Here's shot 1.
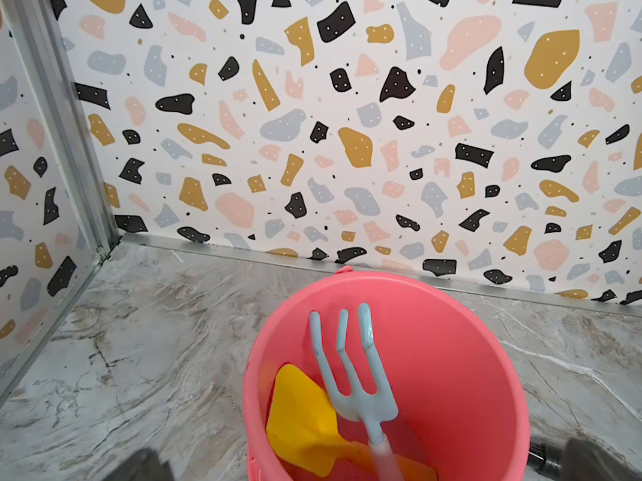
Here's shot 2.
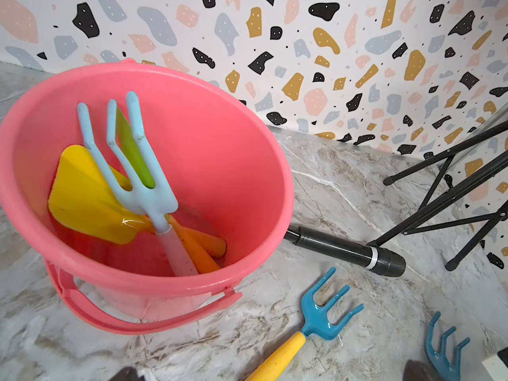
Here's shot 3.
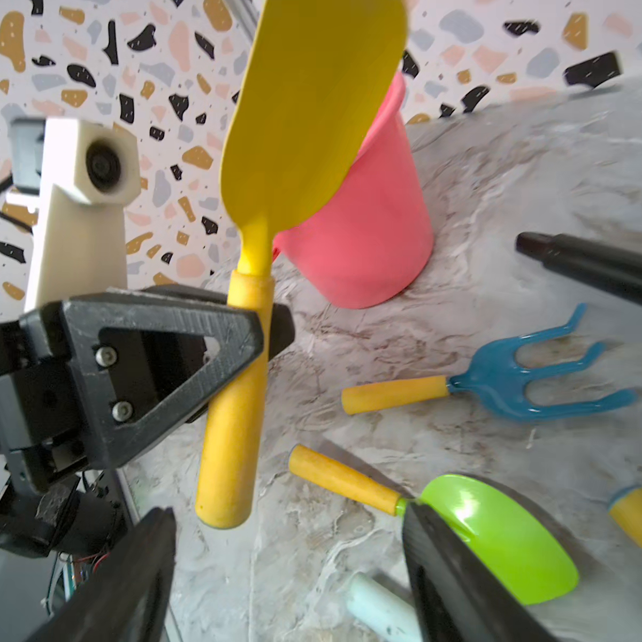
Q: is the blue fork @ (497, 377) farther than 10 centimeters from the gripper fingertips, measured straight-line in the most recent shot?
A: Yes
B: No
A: A
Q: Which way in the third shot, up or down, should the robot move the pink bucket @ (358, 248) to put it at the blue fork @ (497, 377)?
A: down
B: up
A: A
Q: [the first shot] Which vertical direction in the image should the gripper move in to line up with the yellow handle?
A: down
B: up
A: A
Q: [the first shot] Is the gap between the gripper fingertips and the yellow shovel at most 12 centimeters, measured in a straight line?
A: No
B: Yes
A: A
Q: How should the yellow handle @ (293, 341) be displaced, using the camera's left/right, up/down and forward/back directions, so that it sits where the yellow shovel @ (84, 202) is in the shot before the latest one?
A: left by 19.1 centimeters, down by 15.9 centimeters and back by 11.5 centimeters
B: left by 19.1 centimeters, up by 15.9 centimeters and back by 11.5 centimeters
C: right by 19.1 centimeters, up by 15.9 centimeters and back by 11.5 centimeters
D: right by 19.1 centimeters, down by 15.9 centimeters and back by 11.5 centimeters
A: B
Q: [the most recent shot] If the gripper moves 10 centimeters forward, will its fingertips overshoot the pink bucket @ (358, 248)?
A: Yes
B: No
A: B
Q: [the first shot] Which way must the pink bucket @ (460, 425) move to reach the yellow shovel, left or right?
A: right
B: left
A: B
